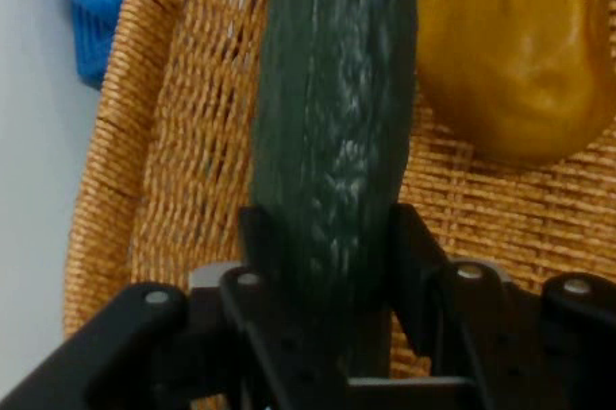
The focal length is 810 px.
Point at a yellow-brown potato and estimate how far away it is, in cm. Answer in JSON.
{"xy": [519, 14], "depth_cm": 23.1}
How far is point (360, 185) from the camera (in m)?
0.178
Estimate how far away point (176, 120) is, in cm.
29.0
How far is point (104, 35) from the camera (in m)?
0.499
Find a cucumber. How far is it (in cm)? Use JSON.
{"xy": [343, 80], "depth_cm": 17.6}
